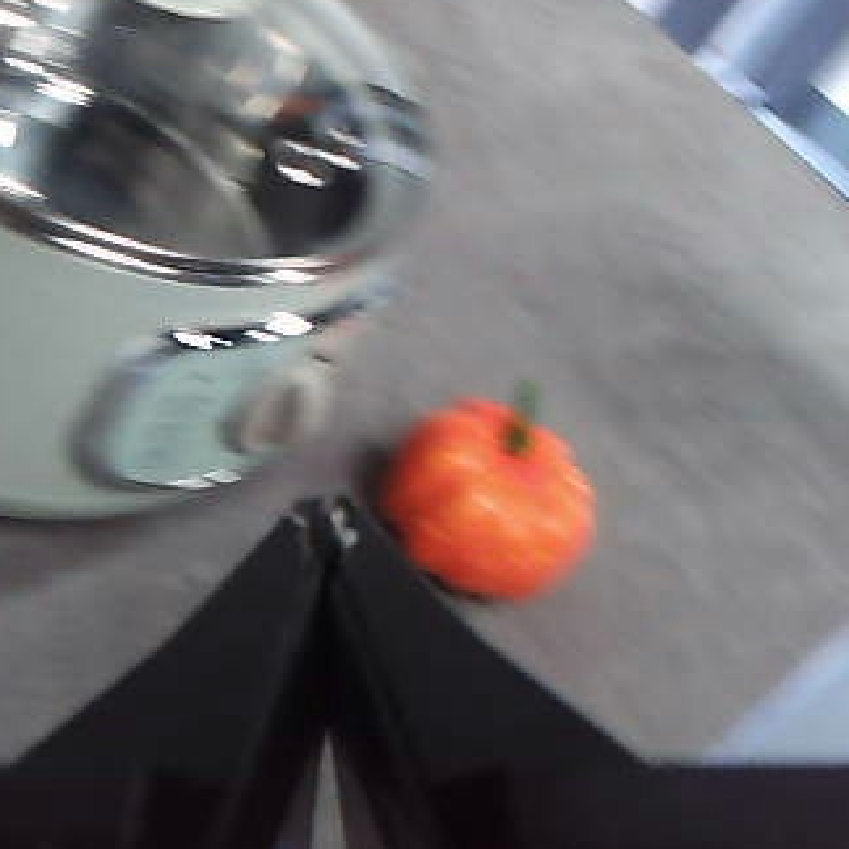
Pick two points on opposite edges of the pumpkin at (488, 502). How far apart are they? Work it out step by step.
Real size ≈ 8.3 cm
Opposite edges: (432, 415), (546, 591)
Size in the image = √((546 - 432)² + (591 - 415)²) = 210 px
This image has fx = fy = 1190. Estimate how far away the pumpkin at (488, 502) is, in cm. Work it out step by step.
Depth = focal length × real size / size in the image = 1190 × 8.3 / 210 = 47.0 cm
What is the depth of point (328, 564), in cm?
11.2
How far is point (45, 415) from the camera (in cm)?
34.9
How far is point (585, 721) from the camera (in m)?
0.083
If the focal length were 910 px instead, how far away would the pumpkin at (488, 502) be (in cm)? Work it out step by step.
Depth = focal length × real size / size in the image = 910 × 8.3 / 210 = 36.0 cm
